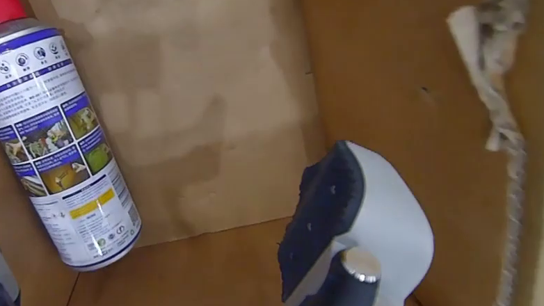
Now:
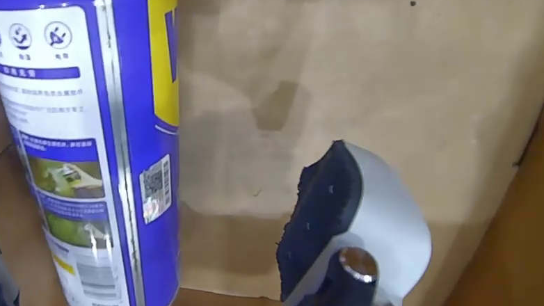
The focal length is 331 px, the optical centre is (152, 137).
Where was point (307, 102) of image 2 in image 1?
[174, 66]
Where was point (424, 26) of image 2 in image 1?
[216, 7]
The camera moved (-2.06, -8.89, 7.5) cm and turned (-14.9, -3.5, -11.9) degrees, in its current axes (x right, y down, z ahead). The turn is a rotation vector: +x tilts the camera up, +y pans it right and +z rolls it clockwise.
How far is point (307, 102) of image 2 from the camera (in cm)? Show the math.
In image 1: (174, 66)
Lens distortion: small
Corrected for the turn = (174, 66) rotated by (14.9, 3.5, 11.9) degrees = (223, -23)
Parallax in y = -23 - 102 = -125 px
Pixels from centre = -23 - 137 = -160 px
Depth = (focal length * move down - pixels from centre * move ahead) / parallax = (331 * (-8.89) - (-160) * 7.5) / (-125) = (-2942.59 - (-1200)) / (-125) = -1742.59 / (-125) = 13.9 cm
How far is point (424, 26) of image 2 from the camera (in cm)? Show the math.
In image 1: (216, 7)
Lens distortion: too large to triangulate
Estimated depth ~ 11.5 cm
